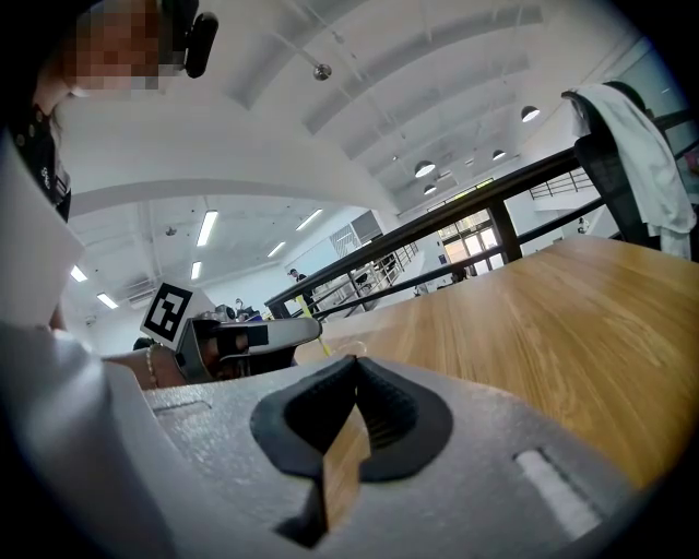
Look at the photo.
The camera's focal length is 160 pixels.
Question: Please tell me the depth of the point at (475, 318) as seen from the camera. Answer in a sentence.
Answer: It's 30 cm away.

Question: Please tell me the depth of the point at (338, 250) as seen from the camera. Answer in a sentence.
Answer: It's 536 cm away.

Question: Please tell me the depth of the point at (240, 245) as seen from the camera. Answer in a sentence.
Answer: It's 487 cm away.

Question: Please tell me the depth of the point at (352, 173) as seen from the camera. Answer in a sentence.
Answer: It's 374 cm away.

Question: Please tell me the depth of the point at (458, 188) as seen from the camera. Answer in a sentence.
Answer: It's 511 cm away.

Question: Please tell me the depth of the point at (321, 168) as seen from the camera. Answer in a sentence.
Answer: It's 266 cm away.

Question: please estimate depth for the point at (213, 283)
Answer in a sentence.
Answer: It's about 471 cm away.

